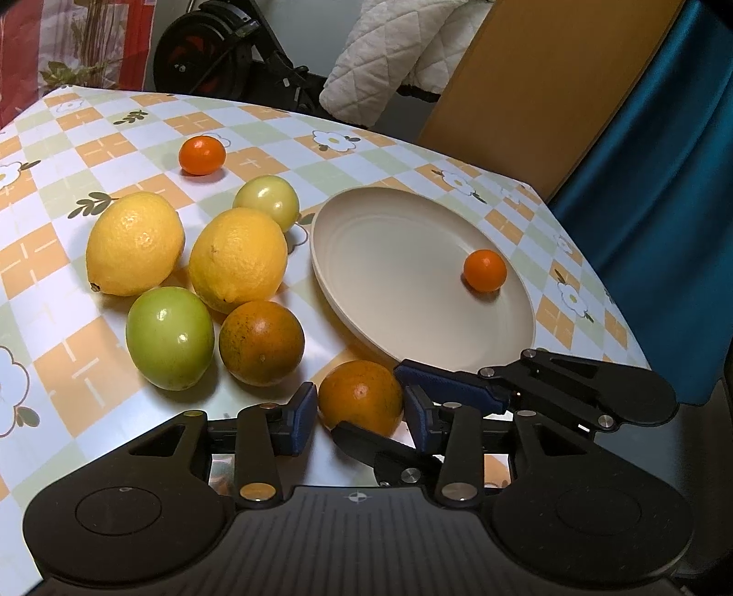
Q: I need the depth offset of the spot at pixel (578, 303) relative to the spot at pixel (362, 349), please.
[A] 103 mm
[B] 156 mm
A: B
Q: How far is the spot at pixel (578, 303) away from the spot at pixel (241, 177)?
[A] 690 mm
[B] 411 mm
[C] 146 mm
[D] 245 mm
A: B
Q: how far away is the spot at pixel (104, 107) from the camera in this shot
[A] 180 mm
[B] 279 mm
A: B
Q: Say whether the spot at pixel (241, 177) is located less than 600 mm from the camera that shot this.
[A] No
[B] Yes
A: B
Q: How far is the spot at pixel (124, 206) from me, looking through this camera?
[A] 76 mm
[B] 21 mm
[C] 146 mm
[D] 40 mm
A: C
Q: Is the distance from the camera to the spot at pixel (575, 339) greater than the distance to the spot at pixel (428, 309)?
[A] No
[B] Yes
A: B
Q: How far apart, point to point, are the spot at pixel (124, 206) and the spot at pixel (104, 107)?
[A] 302 mm
[B] 183 mm
A: A
